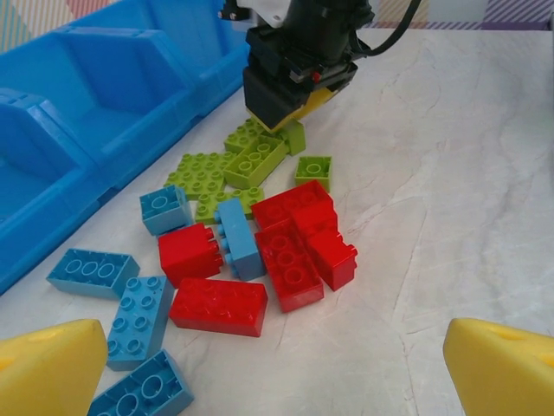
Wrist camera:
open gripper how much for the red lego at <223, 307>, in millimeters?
34 mm or so.
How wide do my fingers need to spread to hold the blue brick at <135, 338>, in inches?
Around 1.4 in across.
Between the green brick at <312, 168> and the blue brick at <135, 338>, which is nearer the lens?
That would be the blue brick.
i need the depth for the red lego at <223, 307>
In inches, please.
Maybe 9.1 in.
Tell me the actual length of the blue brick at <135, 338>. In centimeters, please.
It comes to about 6.3 cm.
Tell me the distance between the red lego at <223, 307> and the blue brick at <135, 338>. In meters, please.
It comes to 0.062 m.
